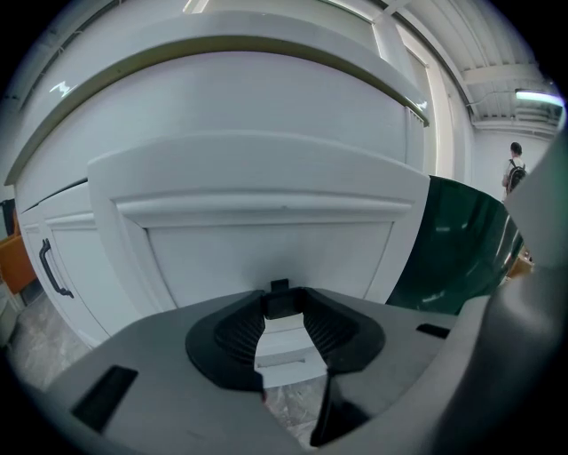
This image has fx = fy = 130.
What's the camera depth reading for the spot at (x=390, y=134)? (Unit: millimetres) Digits only. 107
What's the camera depth reading for the spot at (x=375, y=135)? (Unit: millimetres) Digits only. 116
How far would I have to move to get from the spot at (x=390, y=134) to the spot at (x=375, y=135) in a straight line? (Unit: millimetres) Digits only. 16
